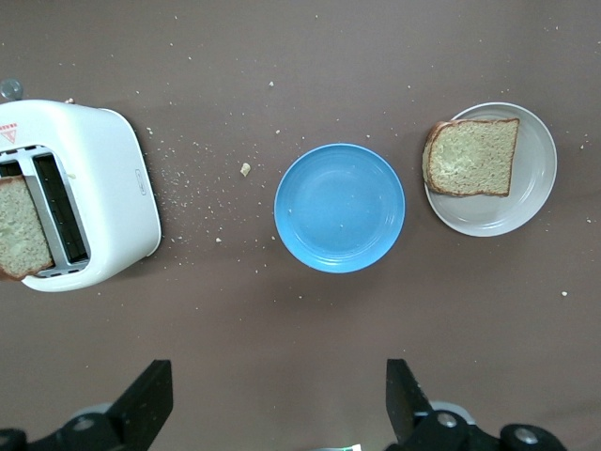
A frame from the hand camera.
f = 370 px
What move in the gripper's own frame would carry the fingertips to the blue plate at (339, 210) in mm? The gripper-frame move from the fingertips to the blue plate is 65mm right, 55mm up and 411mm forward.
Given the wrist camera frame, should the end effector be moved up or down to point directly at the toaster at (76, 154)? Seen from the hand camera, aiming at the toaster calls for a shift up.
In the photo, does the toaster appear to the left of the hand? Yes.
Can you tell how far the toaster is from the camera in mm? From the lens, the toaster is about 403mm away.
